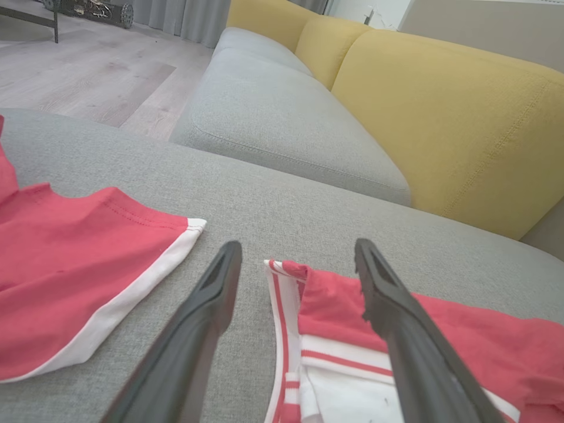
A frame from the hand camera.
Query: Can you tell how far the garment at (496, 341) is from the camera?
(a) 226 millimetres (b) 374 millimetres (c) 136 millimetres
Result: (a) 226 millimetres
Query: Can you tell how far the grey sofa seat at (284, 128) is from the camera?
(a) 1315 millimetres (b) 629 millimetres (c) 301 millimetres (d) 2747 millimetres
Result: (b) 629 millimetres
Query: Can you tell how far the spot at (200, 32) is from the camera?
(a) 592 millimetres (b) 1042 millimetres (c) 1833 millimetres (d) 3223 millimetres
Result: (d) 3223 millimetres
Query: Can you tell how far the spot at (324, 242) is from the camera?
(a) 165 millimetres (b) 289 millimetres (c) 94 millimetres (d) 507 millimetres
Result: (b) 289 millimetres
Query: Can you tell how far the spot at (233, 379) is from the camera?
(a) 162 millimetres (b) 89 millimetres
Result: (a) 162 millimetres
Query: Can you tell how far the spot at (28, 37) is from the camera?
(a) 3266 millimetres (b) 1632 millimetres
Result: (b) 1632 millimetres
